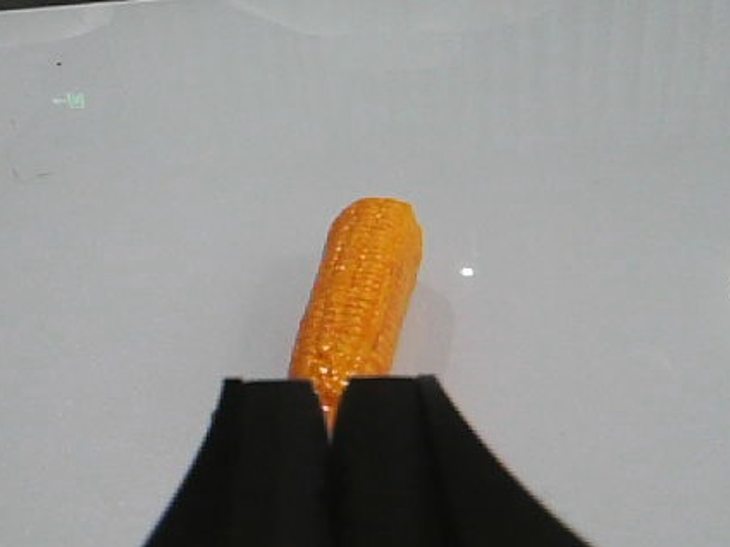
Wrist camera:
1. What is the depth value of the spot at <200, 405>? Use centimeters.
36 cm
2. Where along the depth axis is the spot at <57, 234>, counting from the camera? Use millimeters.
488 mm
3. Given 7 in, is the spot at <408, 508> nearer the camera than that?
yes
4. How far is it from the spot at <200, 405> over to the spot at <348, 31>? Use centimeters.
47 cm
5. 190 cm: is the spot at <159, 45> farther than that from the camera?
no
